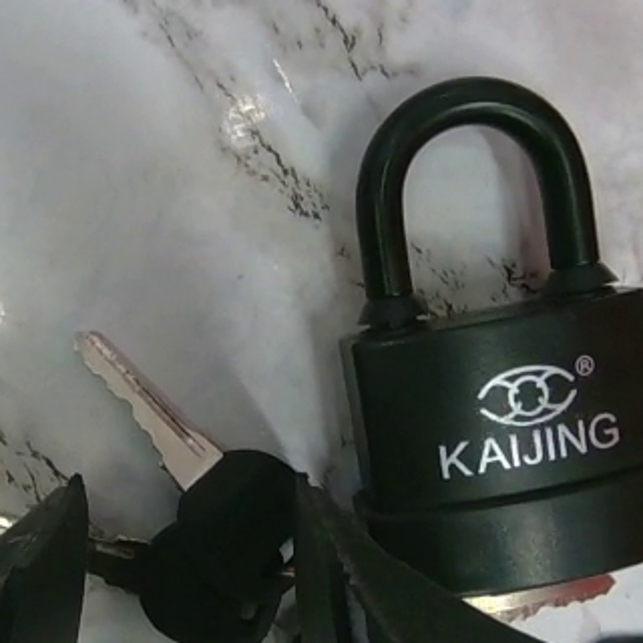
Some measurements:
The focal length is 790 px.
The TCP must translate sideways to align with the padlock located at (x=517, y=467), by 6 cm right.
